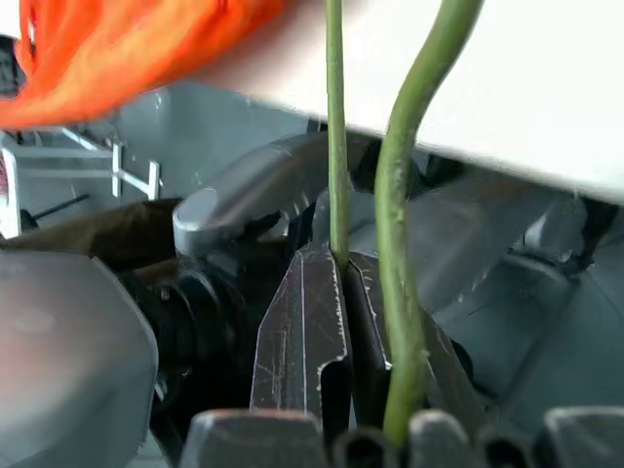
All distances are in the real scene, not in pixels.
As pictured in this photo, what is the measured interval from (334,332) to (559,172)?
0.102 meters

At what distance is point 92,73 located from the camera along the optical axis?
0.720ft

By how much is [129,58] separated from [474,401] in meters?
0.211

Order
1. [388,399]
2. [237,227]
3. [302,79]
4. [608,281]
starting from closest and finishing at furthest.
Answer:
[388,399], [302,79], [237,227], [608,281]

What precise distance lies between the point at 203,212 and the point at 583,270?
25.10 inches

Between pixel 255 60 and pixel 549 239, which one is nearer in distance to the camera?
pixel 255 60

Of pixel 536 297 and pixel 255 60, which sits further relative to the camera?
pixel 536 297

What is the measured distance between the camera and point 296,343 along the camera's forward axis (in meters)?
0.060

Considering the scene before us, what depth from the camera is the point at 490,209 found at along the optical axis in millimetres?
361

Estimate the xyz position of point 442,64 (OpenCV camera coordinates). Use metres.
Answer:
(0.020, -0.025, 0.057)

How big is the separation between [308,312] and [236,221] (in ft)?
1.302

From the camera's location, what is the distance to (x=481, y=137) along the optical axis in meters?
0.133

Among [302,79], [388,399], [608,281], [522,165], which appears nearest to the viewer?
[388,399]

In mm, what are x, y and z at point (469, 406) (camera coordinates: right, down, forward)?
(23, 25, 55)

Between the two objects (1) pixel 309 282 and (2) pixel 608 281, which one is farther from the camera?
(2) pixel 608 281

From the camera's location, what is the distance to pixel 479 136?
13.4 cm

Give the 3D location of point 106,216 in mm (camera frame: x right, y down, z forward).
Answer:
(-474, -37, 905)

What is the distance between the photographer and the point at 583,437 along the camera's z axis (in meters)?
0.045

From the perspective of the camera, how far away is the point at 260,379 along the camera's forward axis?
0.060 metres

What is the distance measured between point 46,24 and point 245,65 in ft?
0.828

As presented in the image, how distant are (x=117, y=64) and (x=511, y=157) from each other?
0.636 feet

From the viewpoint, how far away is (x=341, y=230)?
83mm

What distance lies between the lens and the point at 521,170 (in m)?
0.127
